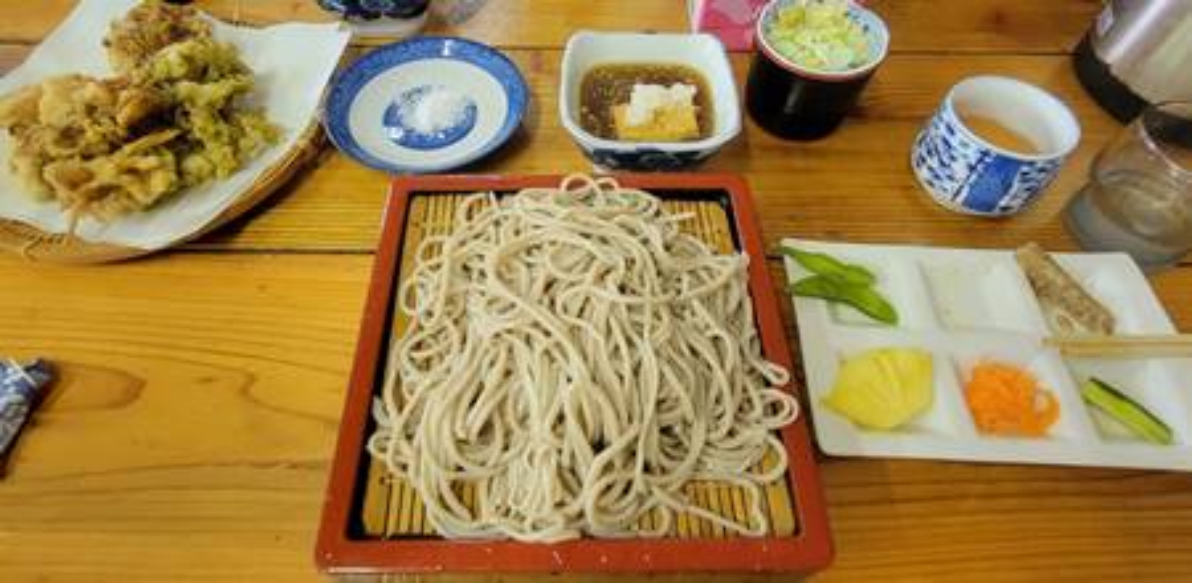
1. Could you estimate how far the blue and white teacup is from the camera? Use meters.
0.505 meters
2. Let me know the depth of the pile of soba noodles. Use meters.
0.399 meters
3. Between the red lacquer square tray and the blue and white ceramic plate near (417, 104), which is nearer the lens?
the red lacquer square tray
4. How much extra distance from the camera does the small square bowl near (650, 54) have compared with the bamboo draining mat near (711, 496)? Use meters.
0.220 meters
